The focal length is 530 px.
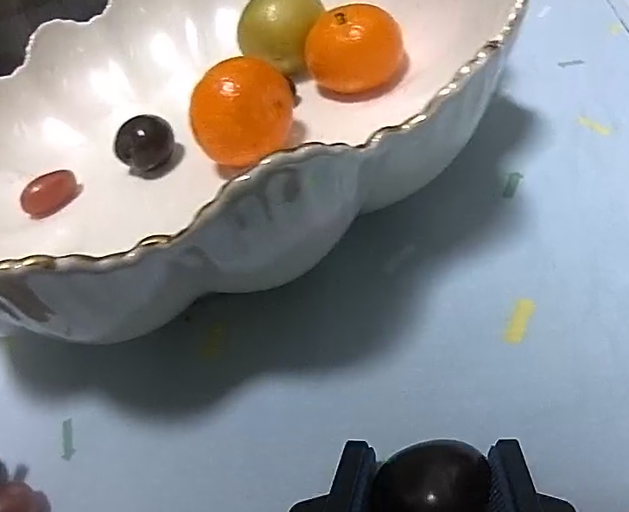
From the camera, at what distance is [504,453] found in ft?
0.331

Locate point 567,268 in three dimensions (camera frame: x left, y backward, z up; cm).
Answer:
(-7.9, -15.5, -0.3)

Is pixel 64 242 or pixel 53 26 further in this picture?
pixel 53 26

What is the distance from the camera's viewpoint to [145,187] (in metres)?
0.234

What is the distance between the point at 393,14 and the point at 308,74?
54 mm

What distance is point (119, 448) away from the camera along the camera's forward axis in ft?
0.490

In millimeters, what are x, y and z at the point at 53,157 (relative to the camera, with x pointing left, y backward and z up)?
(149, -271, 57)

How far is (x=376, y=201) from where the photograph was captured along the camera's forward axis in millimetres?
149

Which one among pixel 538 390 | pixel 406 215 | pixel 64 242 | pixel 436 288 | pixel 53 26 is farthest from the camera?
pixel 53 26

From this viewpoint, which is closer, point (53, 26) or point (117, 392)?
point (117, 392)

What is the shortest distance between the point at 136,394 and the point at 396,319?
0.087 meters

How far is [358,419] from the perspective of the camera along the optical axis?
13.8 centimetres

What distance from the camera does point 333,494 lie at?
0.094 m

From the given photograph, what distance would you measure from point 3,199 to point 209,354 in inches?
6.34

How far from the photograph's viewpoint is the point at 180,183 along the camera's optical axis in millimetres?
228

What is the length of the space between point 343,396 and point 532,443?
0.175ft

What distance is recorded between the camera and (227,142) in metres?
0.202

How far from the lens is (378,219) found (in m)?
0.190

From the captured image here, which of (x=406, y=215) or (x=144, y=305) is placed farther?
(x=406, y=215)

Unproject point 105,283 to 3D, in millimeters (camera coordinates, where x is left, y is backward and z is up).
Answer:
(48, -115, -5)

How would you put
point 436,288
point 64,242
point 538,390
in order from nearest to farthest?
point 538,390 → point 436,288 → point 64,242

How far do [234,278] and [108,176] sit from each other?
15.3 cm

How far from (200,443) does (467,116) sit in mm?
118
